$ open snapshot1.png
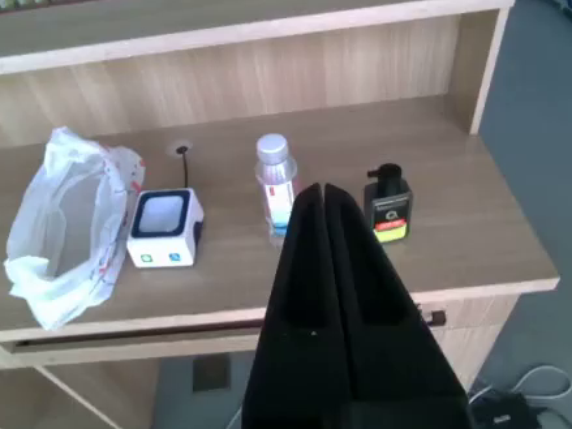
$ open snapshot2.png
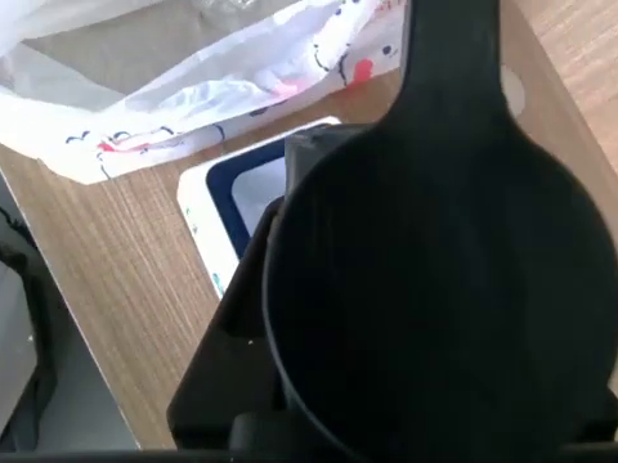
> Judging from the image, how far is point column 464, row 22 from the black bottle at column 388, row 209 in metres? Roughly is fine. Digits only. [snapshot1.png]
0.41
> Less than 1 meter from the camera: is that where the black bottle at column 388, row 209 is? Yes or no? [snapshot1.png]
Yes.
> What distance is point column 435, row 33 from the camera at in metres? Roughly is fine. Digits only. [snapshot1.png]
0.80
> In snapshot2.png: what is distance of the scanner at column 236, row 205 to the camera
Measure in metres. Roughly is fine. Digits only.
0.25
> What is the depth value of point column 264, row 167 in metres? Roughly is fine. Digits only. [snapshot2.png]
0.26
